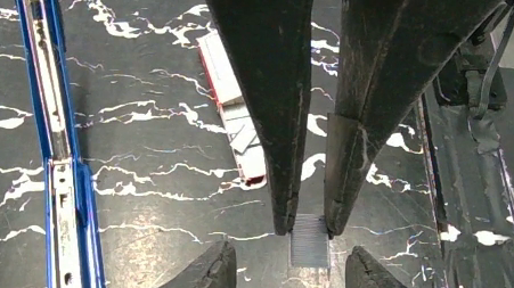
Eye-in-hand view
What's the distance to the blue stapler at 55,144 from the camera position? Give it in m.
0.34

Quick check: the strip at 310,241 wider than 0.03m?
No

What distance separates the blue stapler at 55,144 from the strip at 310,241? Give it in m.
0.26

